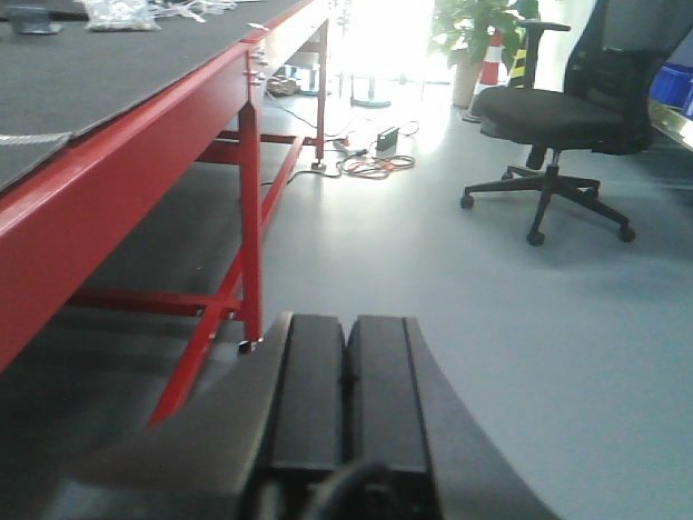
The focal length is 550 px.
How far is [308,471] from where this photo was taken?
79 millimetres

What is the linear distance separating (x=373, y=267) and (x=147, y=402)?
2.765 feet

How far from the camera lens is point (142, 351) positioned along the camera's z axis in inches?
55.22

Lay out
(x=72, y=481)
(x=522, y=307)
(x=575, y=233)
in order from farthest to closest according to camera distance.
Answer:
1. (x=575, y=233)
2. (x=522, y=307)
3. (x=72, y=481)

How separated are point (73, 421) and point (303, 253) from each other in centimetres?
88.4

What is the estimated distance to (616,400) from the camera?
1384mm

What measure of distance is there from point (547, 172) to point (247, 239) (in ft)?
4.685

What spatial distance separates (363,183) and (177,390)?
151.8cm

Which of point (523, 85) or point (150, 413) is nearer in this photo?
point (150, 413)

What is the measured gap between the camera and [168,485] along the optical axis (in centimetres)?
6.5

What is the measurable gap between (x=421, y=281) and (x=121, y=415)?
958mm

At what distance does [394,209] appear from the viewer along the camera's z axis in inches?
88.00

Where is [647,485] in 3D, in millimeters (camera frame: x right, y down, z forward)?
(620, 463, 1178)

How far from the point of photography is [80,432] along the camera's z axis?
1175 millimetres

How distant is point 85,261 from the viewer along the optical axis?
18.24 inches

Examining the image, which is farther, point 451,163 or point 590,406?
point 451,163

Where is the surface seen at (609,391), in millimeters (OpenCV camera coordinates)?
(650, 326, 1410)

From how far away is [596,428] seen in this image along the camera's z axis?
1301 mm

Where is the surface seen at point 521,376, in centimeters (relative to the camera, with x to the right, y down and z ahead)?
(44.4, 29.5, 143.5)

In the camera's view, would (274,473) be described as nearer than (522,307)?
Yes

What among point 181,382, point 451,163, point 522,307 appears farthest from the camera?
point 451,163

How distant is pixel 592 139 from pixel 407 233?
71.7cm

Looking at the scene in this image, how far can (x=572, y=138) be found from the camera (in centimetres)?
190.7
